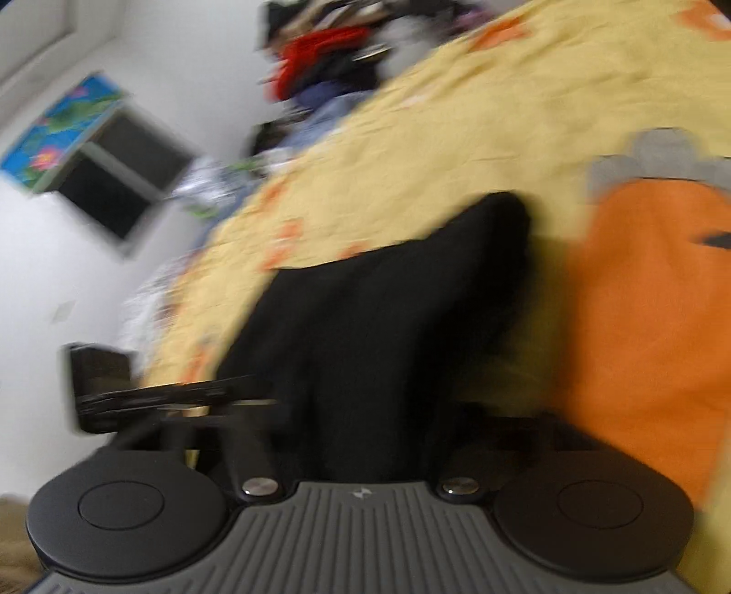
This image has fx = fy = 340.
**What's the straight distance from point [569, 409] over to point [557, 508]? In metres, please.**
approx 0.062 m

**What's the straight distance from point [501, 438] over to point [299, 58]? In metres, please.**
approx 1.971 m

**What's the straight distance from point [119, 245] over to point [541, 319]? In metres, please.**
approx 2.817 m

